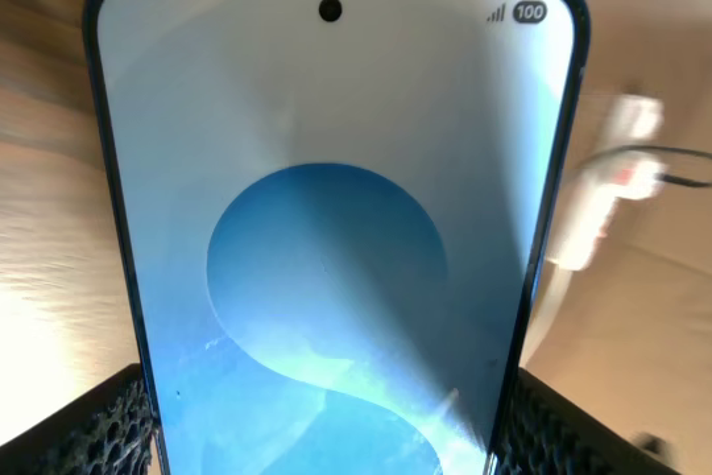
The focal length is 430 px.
[INFO] fingertip distance (the phone at 336,131): 0.06 metres
